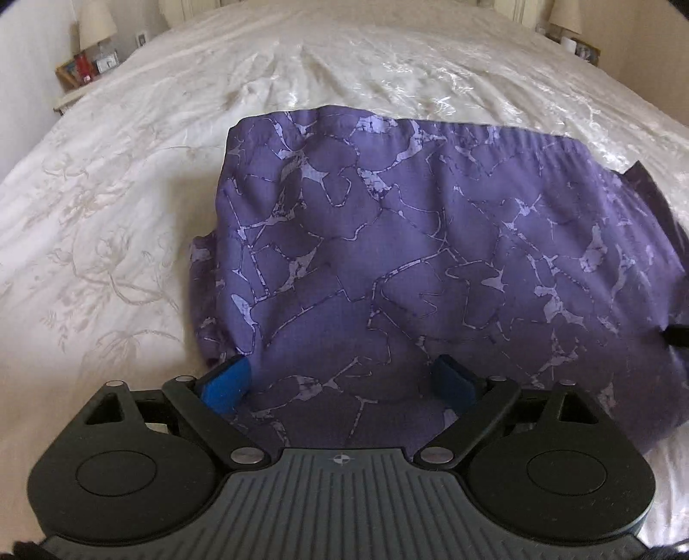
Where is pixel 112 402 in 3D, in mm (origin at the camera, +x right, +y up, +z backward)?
(-69, -34, -73)

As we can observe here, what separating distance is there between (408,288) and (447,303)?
0.79 inches

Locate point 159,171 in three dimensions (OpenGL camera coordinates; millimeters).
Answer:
(-169, 110, -248)

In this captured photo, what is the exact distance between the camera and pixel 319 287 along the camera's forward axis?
14.8 cm

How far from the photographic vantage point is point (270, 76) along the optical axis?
1.235 feet

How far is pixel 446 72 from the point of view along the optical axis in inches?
16.29

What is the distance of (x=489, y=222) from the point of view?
0.155 metres

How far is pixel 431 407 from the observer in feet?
0.409

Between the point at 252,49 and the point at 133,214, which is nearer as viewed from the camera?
the point at 133,214

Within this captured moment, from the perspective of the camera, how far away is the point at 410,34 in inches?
23.06

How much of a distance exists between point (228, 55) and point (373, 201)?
584mm

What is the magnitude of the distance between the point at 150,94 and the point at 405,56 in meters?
0.449

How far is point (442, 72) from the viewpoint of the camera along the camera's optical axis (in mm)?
414

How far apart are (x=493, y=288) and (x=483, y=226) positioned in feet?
0.113

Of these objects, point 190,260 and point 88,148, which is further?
point 88,148

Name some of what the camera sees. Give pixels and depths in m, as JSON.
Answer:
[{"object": "white bedspread", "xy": [128, 181], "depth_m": 0.243}, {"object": "purple garment", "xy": [430, 241], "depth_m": 0.154}]

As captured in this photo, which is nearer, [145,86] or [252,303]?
[252,303]

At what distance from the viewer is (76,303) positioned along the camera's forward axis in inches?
6.72
